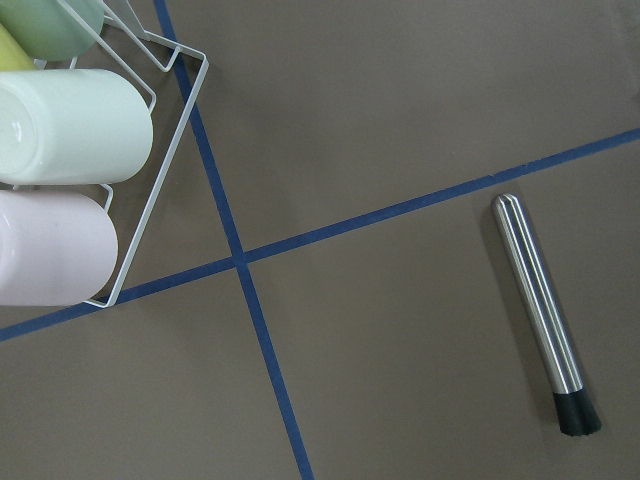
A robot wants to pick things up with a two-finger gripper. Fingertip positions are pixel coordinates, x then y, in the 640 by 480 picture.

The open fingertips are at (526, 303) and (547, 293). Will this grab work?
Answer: No

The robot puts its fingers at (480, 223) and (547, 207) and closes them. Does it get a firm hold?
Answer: No

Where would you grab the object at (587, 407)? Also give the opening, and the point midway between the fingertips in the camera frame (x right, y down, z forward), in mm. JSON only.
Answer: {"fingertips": [[514, 316], [565, 302]], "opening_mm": 48, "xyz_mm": [193, 59, 407]}

